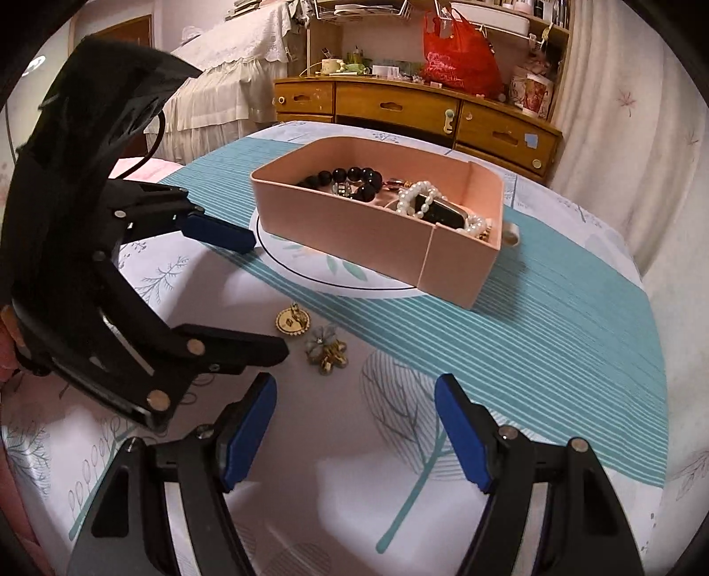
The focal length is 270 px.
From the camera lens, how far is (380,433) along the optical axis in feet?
0.36

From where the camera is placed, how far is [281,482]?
0.311ft

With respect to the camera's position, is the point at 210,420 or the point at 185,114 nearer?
the point at 210,420

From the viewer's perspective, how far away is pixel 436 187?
232 mm

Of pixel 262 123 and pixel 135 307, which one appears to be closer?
pixel 135 307

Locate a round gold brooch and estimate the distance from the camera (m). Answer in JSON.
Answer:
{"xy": [291, 320], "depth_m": 0.142}

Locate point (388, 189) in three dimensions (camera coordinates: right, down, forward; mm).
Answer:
(32, -112, 244)

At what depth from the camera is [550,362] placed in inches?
5.23

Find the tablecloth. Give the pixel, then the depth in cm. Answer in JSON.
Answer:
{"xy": [554, 319], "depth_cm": 15.4}

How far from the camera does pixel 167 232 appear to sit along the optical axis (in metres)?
0.13

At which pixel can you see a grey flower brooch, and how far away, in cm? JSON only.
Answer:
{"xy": [320, 340], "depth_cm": 14.0}

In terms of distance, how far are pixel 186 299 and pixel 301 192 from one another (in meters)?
0.10

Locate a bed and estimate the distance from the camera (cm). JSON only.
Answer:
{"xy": [354, 480], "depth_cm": 9.7}

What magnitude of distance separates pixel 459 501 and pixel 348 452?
0.183ft

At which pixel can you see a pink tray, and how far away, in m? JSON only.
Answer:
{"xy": [355, 231], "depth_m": 0.159}

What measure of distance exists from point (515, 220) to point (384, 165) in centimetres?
14.4

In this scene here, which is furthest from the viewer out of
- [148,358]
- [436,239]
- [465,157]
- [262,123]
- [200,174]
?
[262,123]

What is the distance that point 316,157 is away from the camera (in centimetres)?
23.1

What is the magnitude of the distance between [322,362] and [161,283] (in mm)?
141

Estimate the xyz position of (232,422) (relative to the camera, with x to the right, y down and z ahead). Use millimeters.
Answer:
(-41, 39, 77)

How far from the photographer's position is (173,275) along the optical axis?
0.559 ft

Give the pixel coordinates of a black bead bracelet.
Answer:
(350, 177)

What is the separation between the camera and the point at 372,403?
0.12 metres
